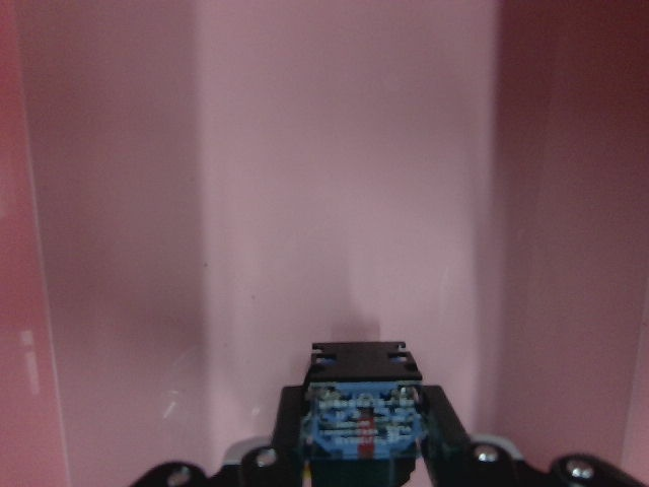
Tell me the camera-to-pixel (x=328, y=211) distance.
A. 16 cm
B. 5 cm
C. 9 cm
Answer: A. 16 cm
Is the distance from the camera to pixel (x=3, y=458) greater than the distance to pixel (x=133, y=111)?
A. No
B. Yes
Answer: B. Yes
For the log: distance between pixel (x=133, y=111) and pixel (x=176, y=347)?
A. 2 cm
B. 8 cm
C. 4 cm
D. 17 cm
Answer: B. 8 cm
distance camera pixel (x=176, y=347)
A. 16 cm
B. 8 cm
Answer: A. 16 cm
